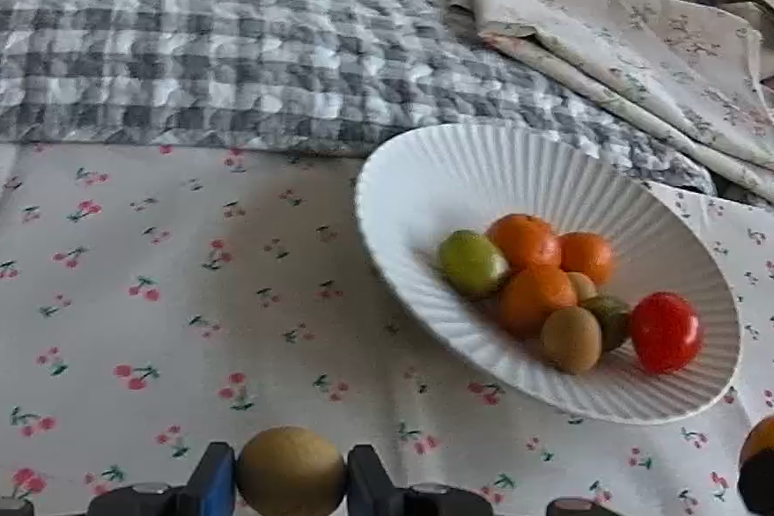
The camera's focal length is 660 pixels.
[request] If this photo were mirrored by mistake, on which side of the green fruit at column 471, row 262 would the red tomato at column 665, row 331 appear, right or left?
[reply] left
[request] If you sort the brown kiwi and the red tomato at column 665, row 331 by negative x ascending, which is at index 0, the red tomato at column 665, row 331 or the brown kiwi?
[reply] the red tomato
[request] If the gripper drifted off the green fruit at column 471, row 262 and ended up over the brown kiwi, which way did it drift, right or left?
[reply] left
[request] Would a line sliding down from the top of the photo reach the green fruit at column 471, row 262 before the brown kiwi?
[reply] yes
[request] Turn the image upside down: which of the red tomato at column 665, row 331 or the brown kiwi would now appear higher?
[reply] the brown kiwi
